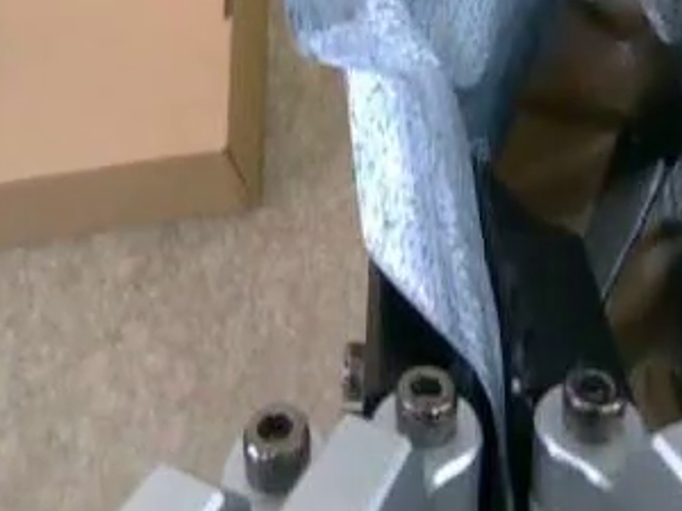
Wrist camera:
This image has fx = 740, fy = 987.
please estimate depth for the surface at [451, 380]
In cm, please. Roughly is fine. Tell me briefly.
Somewhere near 10cm.
Report the depth value at the surface at [292, 73]. In cm, please. Roughly is fine. Tell me briefly.
47cm from the camera.
Is the surface at [201, 444] less than 92cm out from the lens?
yep
The surface at [201, 444] from the surface at [217, 164], distance, in cm? Roughly is fine. Answer in a sentence.
My estimate is 11cm.
i need the depth for the surface at [292, 271]
In cm, please. Roughly is fine. Tell me briefly.
Looks like 43cm.
How far off is the surface at [451, 380] from the surface at [292, 271], in cm? Roughly is fine. Tell me briefly.
Roughly 34cm in a straight line.
What's the range from the camera to the surface at [37, 46], in cm? Roughly is fine. Tell me briefly.
About 44cm from the camera.
